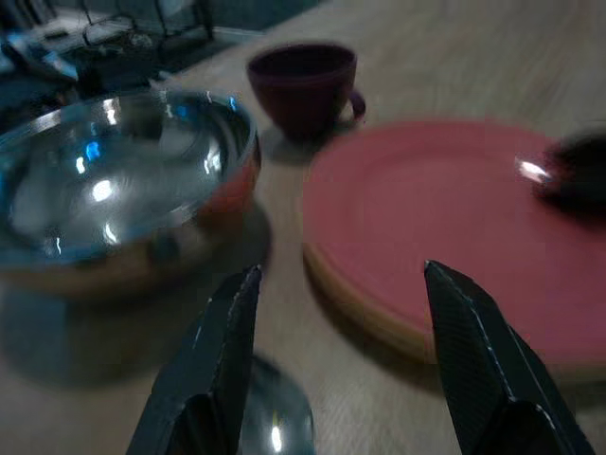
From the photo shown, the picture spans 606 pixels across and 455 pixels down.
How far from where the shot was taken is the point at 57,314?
0.699 ft

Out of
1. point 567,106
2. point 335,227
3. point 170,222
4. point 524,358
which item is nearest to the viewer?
point 524,358

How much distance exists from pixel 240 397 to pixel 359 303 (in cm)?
11.0

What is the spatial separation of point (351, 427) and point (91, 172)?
23.0 cm

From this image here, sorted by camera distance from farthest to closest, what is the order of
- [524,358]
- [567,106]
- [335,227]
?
[567,106], [335,227], [524,358]

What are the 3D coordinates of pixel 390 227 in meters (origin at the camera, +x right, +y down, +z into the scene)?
(0.050, 0.000, 0.234)

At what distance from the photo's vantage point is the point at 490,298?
0.085 m

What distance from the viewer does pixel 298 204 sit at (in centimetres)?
27.5

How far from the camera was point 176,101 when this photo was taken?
10.36 inches

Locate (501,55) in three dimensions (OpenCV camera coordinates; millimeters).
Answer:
(229, -203, 454)

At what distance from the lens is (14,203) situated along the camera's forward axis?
230 mm

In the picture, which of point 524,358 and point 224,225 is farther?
point 224,225

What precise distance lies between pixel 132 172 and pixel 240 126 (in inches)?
3.61

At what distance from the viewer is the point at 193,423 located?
65 mm

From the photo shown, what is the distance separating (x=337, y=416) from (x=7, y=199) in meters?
0.223

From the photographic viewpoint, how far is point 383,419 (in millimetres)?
160

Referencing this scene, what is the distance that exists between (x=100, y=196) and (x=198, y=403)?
23.4 centimetres

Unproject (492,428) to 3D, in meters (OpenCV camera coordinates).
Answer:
(0.033, 0.036, 0.068)

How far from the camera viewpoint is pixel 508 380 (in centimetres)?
6.6

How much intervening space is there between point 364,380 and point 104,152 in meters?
0.226

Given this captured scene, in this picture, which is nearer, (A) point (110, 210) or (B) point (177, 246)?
(B) point (177, 246)

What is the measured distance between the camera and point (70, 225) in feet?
0.792
